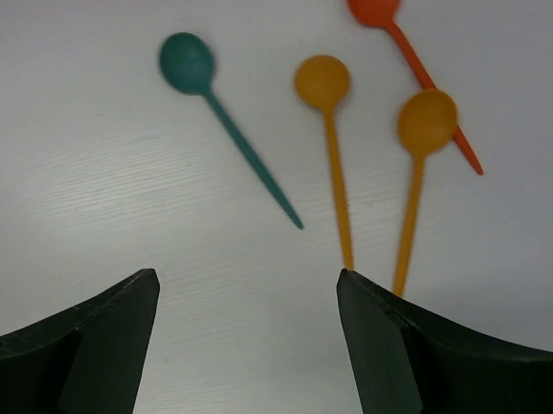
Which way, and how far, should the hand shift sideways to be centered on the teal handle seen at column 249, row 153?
right: 0.1 in
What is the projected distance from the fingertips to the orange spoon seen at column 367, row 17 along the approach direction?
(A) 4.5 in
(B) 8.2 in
B
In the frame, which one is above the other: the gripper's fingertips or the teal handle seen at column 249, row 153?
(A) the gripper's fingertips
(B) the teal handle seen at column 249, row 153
B
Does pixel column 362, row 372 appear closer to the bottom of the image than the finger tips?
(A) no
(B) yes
B
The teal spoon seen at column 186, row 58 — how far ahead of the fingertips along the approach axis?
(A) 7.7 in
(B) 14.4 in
A
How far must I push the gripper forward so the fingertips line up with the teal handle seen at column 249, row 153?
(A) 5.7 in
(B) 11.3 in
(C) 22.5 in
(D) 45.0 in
A
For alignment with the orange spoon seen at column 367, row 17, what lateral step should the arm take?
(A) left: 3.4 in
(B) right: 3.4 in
B
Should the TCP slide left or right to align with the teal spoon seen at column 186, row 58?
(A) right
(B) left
B
